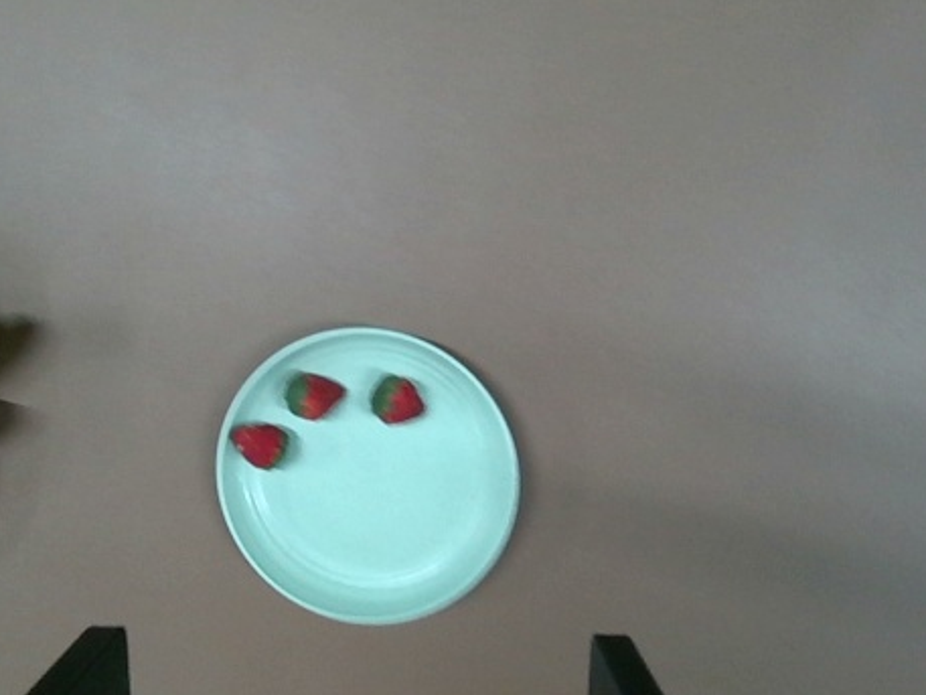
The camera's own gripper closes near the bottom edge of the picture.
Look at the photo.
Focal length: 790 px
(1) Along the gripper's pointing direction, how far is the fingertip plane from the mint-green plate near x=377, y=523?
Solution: About 370 mm.
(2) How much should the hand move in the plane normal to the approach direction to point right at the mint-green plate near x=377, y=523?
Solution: 12 mm to the left, then 68 mm down.
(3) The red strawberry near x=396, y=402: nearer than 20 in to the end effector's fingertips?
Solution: Yes.
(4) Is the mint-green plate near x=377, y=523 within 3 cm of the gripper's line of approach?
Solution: No.
